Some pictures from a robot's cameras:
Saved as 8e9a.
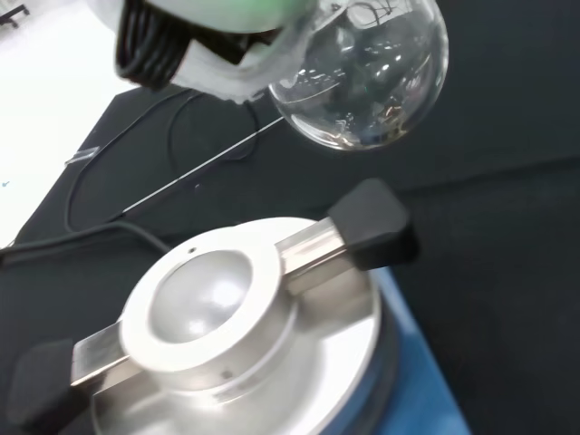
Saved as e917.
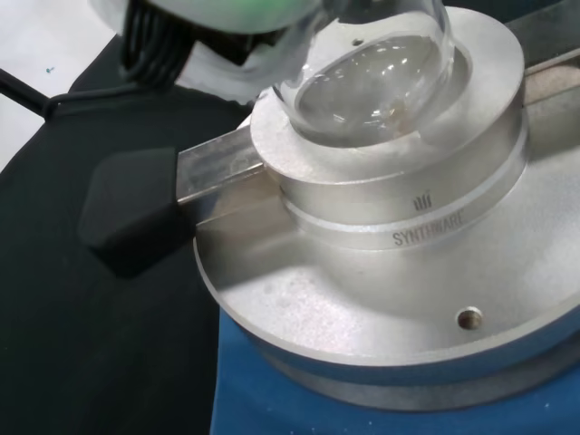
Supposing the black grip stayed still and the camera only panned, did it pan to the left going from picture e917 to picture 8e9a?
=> Yes.
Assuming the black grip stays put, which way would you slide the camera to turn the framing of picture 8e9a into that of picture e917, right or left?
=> Right.
